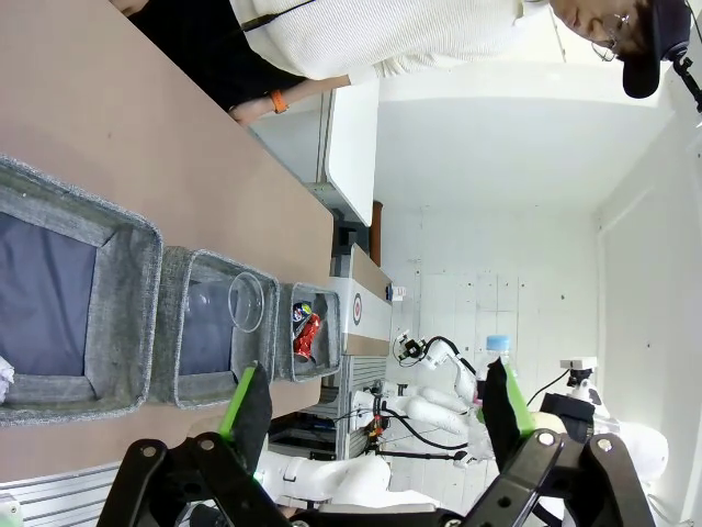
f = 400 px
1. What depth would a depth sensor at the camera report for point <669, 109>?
1.70 metres
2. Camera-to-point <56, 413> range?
0.29 metres
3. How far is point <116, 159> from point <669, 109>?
2.65 metres
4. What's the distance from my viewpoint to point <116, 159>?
0.45 metres
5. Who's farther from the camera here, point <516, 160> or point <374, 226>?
Point <374, 226>
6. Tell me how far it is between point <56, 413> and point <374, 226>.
3.48 metres
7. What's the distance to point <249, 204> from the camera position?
0.79 metres
